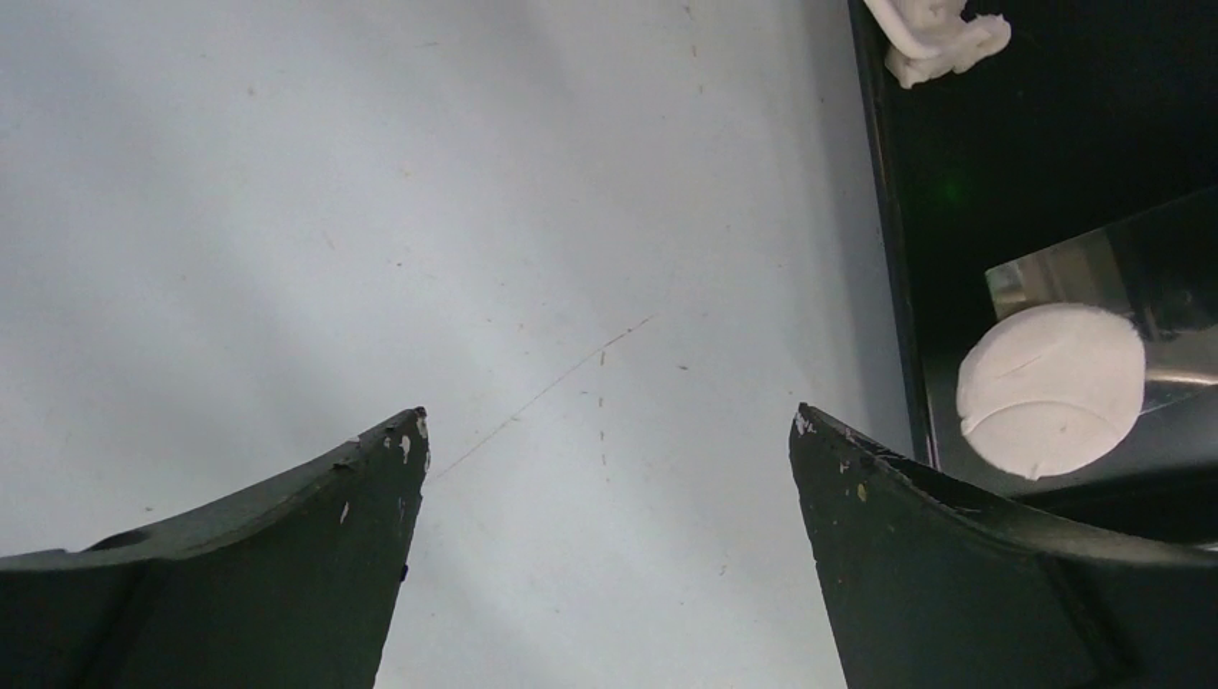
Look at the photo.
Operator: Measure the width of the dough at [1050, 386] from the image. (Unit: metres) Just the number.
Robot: 0.061
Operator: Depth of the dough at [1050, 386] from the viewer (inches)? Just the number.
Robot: 8.4
